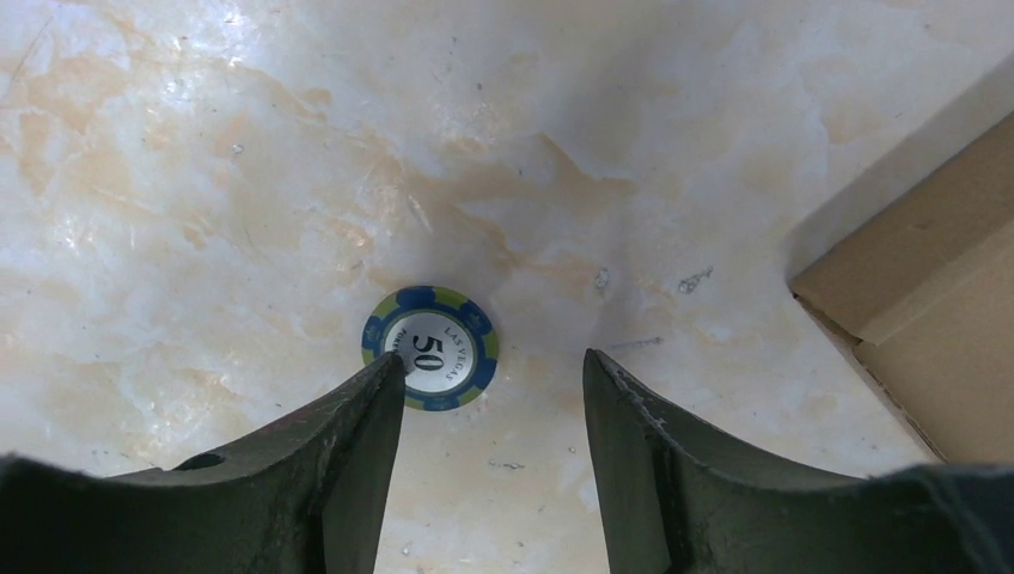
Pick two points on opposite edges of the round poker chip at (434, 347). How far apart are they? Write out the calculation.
Physical size ≈ 4.0 cm
Edge pixels: (385, 298), (480, 393)
Size in pixels = √((480 - 385)² + (393 - 298)²) = 134 px
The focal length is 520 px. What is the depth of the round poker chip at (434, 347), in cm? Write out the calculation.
Depth = focal length × physical size / size in pixels = 520 × 4.0 / 134 = 15.5 cm
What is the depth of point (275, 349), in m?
0.155
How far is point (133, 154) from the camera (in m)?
0.136
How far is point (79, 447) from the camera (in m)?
0.171
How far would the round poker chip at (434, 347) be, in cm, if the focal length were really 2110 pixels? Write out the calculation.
Depth = focal length × physical size / size in pixels = 2110 × 4.0 / 134 = 63.0 cm
